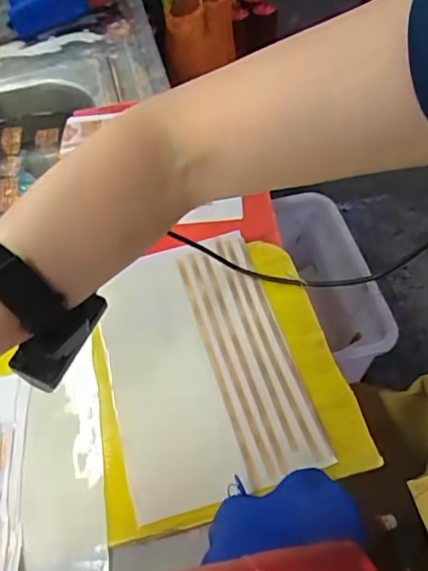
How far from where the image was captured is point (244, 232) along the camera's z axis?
535 millimetres

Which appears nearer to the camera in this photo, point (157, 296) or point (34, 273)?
point (34, 273)

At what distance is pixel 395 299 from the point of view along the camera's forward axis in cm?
121.8

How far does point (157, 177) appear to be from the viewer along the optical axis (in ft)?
0.968

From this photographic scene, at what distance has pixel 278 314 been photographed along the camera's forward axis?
0.471 meters

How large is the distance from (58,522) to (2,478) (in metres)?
0.061

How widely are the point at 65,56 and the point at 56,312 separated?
0.646m

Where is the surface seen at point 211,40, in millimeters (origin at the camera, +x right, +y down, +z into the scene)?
(-5, -492, 1086)

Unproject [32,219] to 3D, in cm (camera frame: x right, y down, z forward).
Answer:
(-9.8, -3.5, 28.3)

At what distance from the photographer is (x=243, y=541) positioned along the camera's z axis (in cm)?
32.6

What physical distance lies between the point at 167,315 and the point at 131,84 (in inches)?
16.63

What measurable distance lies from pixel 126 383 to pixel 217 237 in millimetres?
171

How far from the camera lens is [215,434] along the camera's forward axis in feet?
1.495

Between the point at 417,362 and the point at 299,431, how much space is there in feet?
2.711

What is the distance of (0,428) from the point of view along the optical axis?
0.428 metres

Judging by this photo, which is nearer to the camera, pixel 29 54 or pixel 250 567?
pixel 250 567

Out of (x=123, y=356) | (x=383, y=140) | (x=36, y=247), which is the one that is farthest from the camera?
(x=123, y=356)

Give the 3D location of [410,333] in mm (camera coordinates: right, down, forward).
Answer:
(444, 112, 1159)

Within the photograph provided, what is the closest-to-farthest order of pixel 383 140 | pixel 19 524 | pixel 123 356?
pixel 383 140, pixel 19 524, pixel 123 356

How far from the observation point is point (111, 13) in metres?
0.885

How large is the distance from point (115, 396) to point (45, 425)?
0.204 feet

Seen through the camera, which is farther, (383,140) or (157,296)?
(157,296)

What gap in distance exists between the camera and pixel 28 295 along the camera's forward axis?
0.282m
